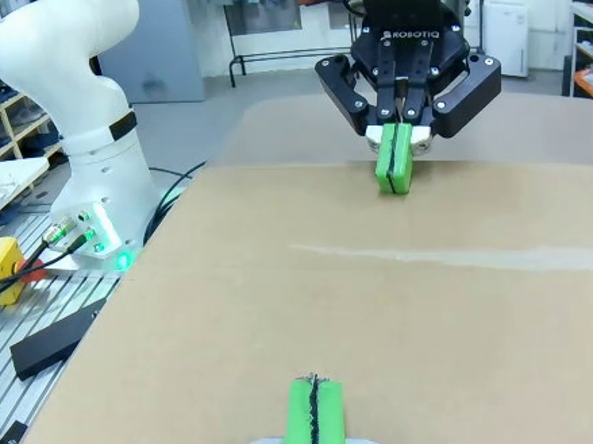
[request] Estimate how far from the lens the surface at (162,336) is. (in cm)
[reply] 20.1 centimetres
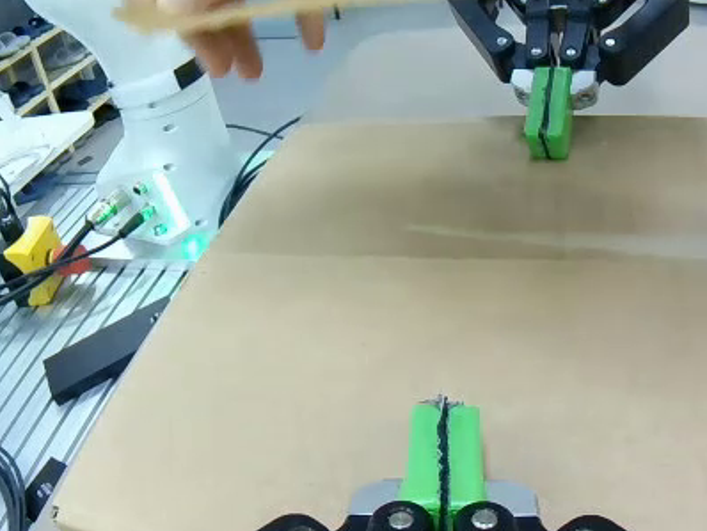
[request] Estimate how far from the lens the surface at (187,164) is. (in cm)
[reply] 69.5 centimetres
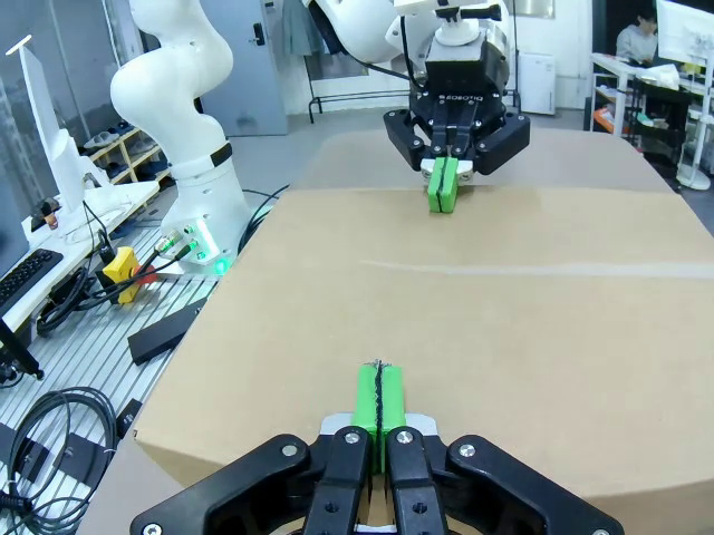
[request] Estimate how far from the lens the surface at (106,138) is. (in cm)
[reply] 247.2 centimetres
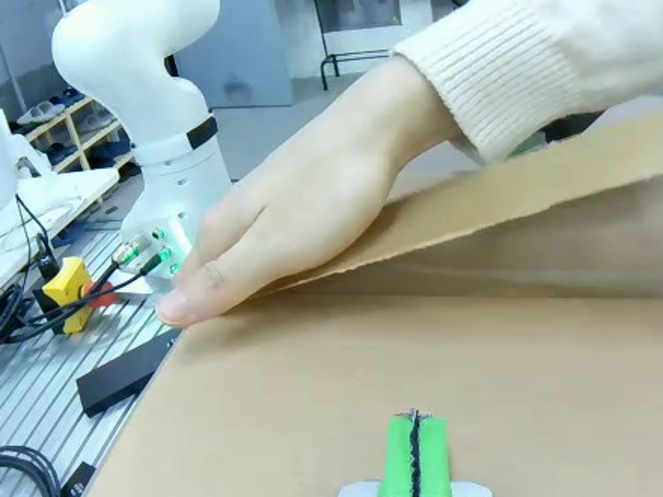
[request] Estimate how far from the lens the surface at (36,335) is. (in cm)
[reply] 67.0 centimetres
